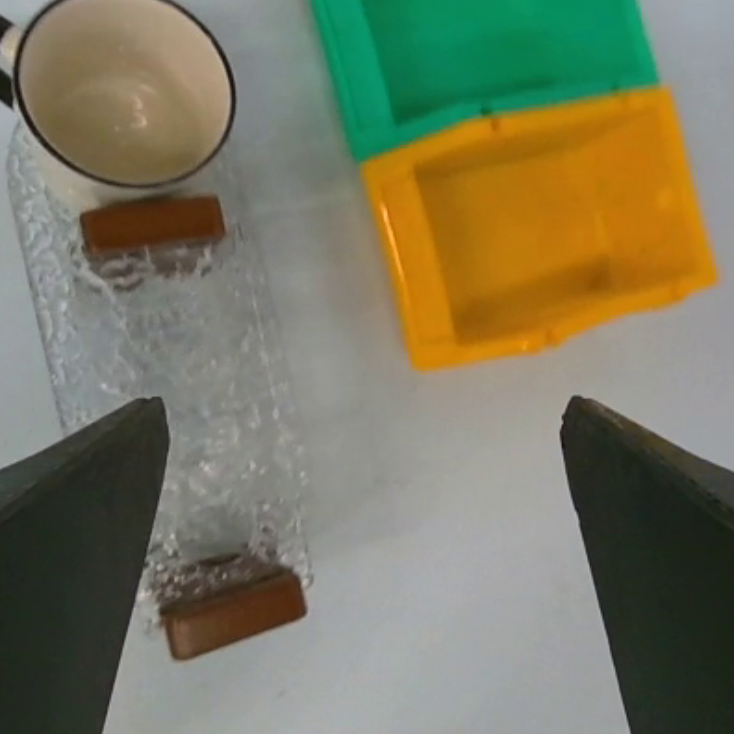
Q1. What's the horizontal offset of the brown block seen at (167, 219) from the tool tip in this view? Roughly is fine.
A1. 9cm to the left

Q2. how far forward along the gripper's pointing direction is the brown block seen at (167, 219) relative to the finger tips
Roughly is fine.
A2. 15cm

